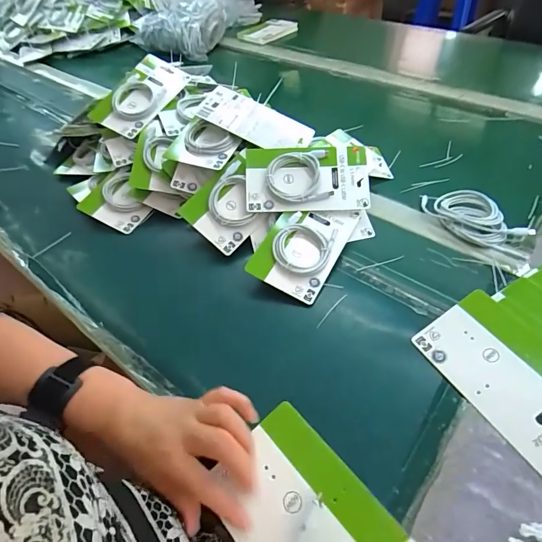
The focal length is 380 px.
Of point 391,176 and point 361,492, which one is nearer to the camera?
point 361,492

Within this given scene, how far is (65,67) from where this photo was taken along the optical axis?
45.46 inches

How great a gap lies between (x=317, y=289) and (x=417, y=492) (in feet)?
0.808

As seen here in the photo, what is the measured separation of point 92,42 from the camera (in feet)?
3.967

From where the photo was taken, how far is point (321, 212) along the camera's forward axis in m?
0.559

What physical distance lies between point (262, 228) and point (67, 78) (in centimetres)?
93.4

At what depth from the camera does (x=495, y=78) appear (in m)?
1.595

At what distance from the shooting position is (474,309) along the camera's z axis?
0.431 meters

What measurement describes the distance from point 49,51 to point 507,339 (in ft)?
4.849

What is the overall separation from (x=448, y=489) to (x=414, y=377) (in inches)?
4.33

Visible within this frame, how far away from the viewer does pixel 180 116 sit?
26.60 inches

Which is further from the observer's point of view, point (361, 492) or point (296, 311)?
point (296, 311)

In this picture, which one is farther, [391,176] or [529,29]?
[529,29]

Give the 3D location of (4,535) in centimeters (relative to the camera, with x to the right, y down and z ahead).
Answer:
(-11.4, 11.3, 16.0)

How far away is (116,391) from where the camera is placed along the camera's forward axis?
13.74 inches

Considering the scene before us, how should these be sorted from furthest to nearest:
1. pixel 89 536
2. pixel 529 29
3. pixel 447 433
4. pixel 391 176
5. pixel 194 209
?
1. pixel 529 29
2. pixel 391 176
3. pixel 194 209
4. pixel 447 433
5. pixel 89 536

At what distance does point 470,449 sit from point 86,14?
5.002 ft

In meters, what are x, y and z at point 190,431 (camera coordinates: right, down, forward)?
(-0.065, 0.130, 0.303)

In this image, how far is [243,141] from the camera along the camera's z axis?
0.601 m

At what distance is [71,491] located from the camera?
0.190m

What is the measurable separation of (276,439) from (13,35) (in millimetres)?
1569

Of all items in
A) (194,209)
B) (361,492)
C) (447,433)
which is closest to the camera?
(361,492)

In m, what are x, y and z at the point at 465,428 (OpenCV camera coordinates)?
(0.191, 0.155, 0.369)
